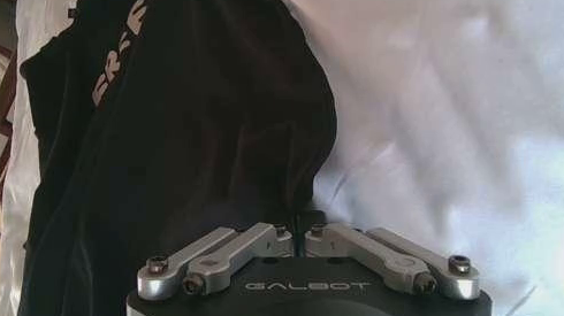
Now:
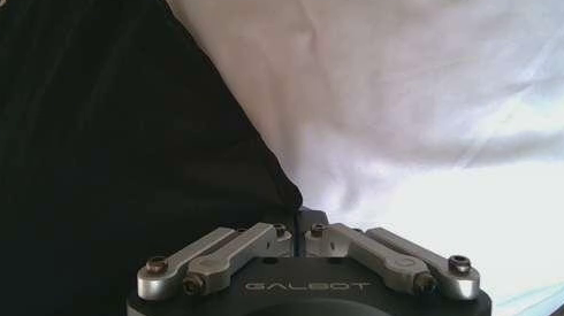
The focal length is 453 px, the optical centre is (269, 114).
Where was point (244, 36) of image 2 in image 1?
[395, 43]
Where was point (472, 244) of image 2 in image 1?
out of view
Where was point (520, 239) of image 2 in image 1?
out of view
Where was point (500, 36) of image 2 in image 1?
out of view
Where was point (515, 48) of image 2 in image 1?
out of view
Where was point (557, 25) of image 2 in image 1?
out of view
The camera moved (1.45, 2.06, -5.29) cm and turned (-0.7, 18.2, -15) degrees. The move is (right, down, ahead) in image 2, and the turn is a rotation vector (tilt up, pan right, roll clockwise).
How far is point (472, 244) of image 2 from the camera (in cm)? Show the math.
In image 1: out of view, so can't triangulate
Depth by eye: about 23.7 cm
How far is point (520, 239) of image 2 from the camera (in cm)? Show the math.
In image 1: out of view, so can't triangulate
Depth by eye: about 23.3 cm
